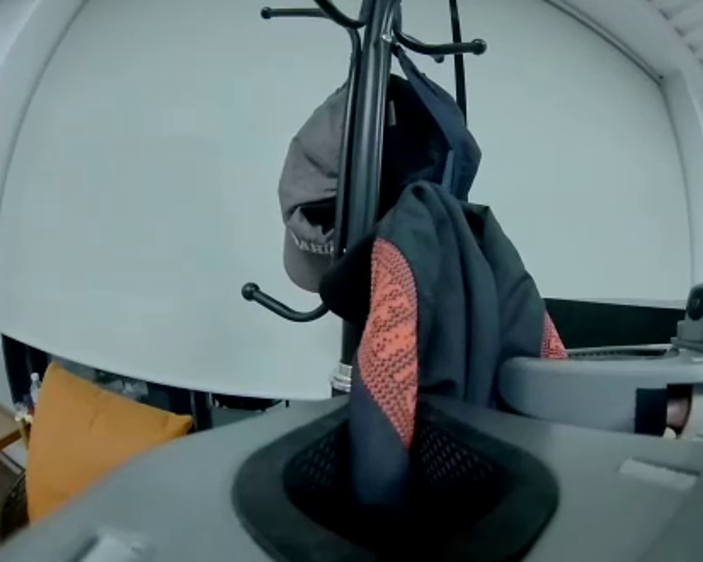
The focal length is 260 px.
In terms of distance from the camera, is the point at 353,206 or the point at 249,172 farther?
the point at 249,172

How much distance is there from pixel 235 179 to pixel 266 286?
278 millimetres

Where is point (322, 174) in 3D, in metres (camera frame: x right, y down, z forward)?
(-0.034, -0.119, 0.275)

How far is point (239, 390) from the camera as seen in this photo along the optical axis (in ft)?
1.990

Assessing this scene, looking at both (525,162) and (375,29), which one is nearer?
(375,29)

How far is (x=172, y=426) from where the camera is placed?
404 mm

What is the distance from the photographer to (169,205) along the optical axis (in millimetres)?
590

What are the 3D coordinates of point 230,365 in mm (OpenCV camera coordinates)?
(-301, 208, 605)

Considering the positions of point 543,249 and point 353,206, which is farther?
point 543,249

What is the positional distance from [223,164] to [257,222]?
7.21 inches

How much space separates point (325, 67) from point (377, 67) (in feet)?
1.780

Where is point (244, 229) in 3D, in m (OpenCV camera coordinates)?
(-0.261, -0.123, 0.601)

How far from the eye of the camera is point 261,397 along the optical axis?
0.615 m

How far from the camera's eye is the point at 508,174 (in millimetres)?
631

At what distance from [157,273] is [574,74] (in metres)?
1.662

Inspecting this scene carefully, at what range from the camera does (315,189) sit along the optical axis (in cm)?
27.1

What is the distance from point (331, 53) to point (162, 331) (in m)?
0.891

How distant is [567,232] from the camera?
2.101 feet

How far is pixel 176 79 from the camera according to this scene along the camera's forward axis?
0.576 metres

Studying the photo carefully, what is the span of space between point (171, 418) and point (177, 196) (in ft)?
1.675

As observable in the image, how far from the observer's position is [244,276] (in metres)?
0.603
